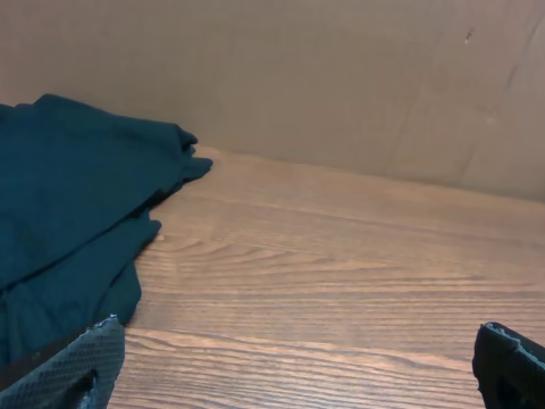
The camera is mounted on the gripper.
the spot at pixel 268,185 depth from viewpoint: 53 centimetres.
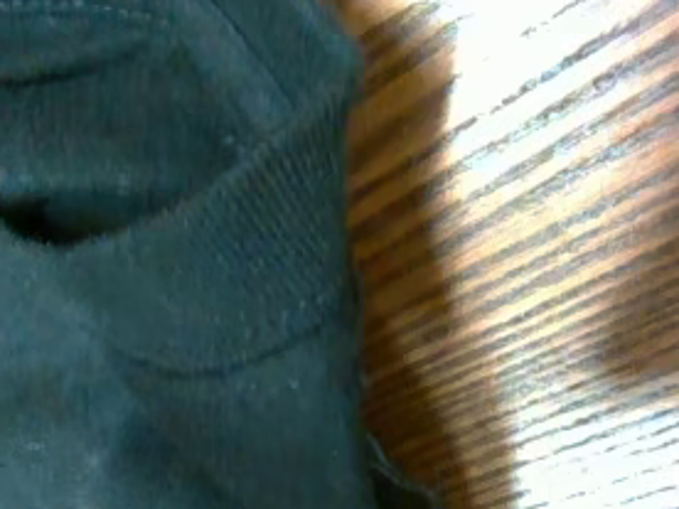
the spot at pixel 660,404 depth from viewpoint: 12 centimetres.
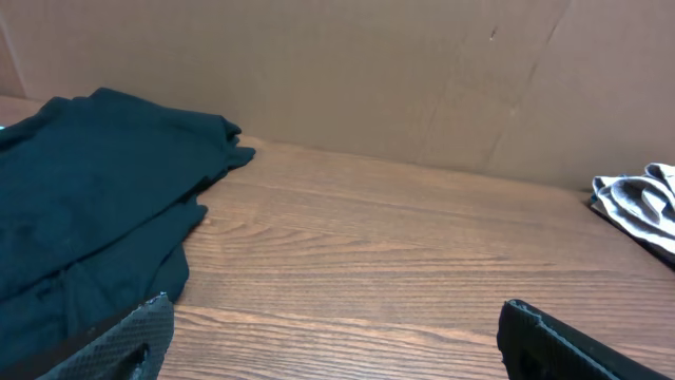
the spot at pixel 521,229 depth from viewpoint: 51 centimetres.
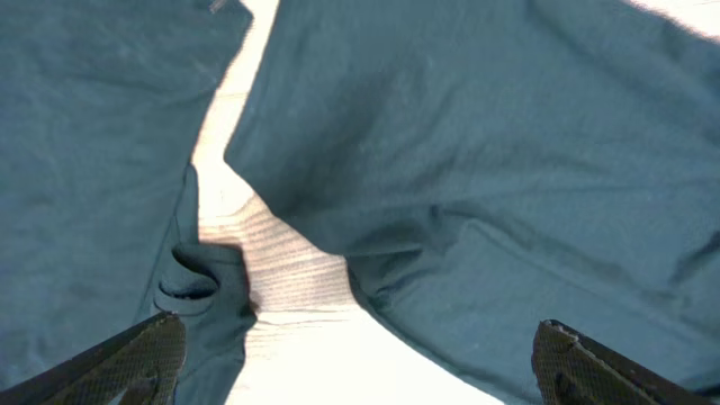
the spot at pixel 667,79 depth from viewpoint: 33 centimetres.
